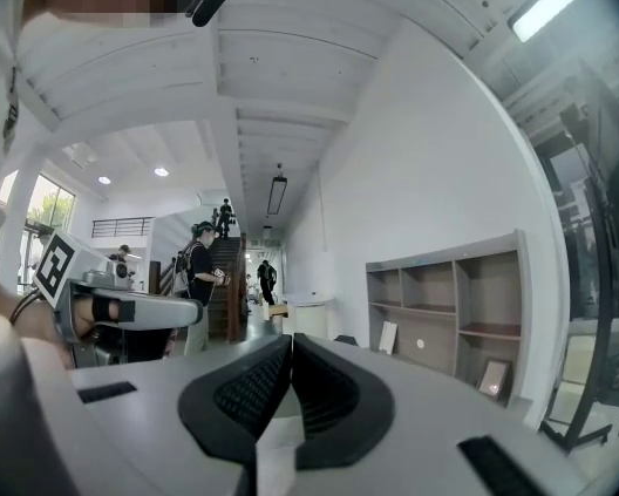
Guess how far the spot at pixel (x=434, y=172) is from the lens. I need it in metres.
Answer: 0.78 metres.
the depth at the spot at pixel (x=135, y=228)? I need it in metres.
Answer: 4.88 metres.
Report the depth value at the spot at pixel (x=406, y=169). I need it in metres.
Answer: 0.97 metres.
Which is closer to the camera if you compare the spot at pixel (x=396, y=319) and the spot at pixel (x=274, y=101)?
Answer: The spot at pixel (x=396, y=319).
Depth check: which is nearer the camera, the spot at pixel (x=308, y=240) or the spot at pixel (x=369, y=169)?
Answer: The spot at pixel (x=369, y=169).
